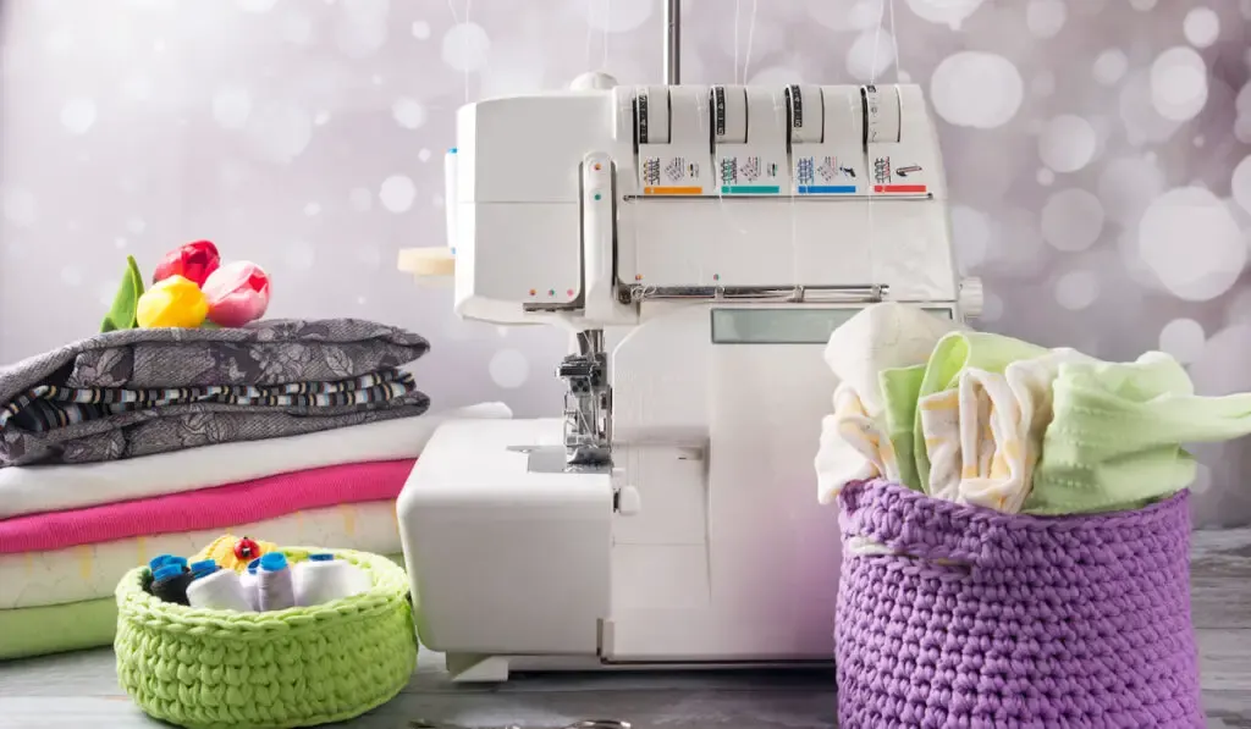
Query: Give the depth of the white cloth with print at x=864, y=391 relative to the camera.
Result: Approx. 821 millimetres
Query: Need depth of the serger machine body from the camera.
Result: Approx. 907 millimetres
Query: real length of the machine control panel?
Result: Approx. 145 millimetres
Query: Tell me the distance from the viewpoint to the white thread at x=326, y=581.
Result: Approx. 895 millimetres
Query: Looking at this picture, how long is the serger machine body?
Result: Approx. 305 millimetres
